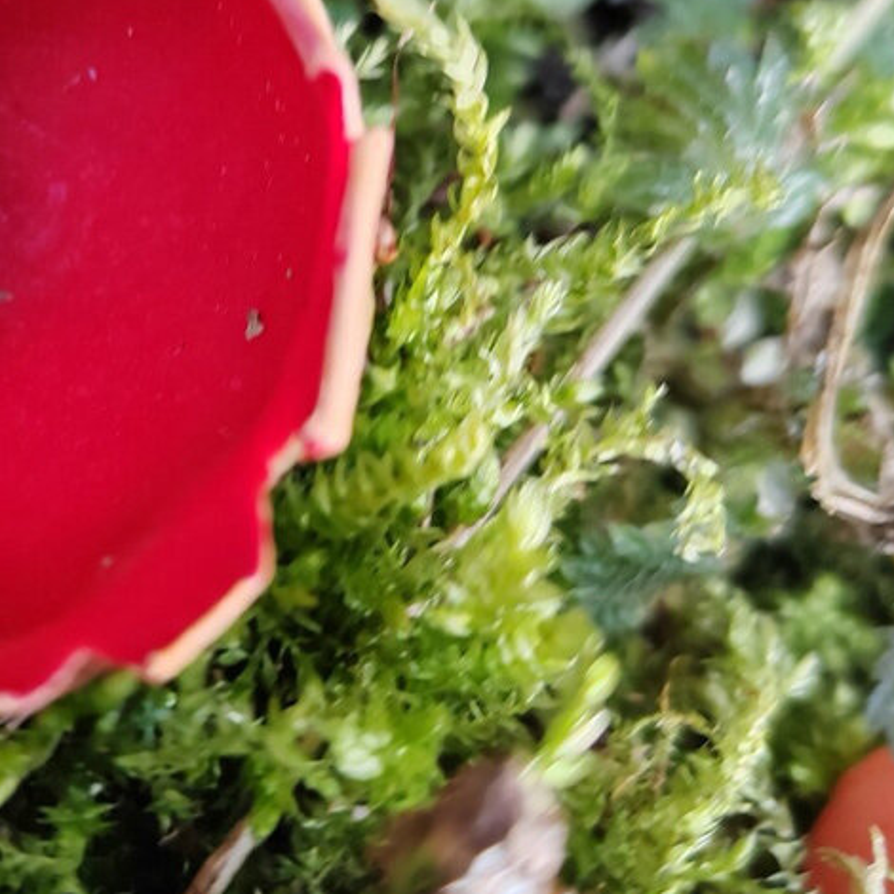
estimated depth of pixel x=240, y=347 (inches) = 3.9
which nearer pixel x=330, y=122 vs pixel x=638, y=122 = pixel x=330, y=122
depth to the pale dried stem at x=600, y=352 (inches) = 4.5
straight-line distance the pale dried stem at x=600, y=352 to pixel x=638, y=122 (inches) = 0.5
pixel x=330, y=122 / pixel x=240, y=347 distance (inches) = 0.4
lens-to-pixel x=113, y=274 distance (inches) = 4.0
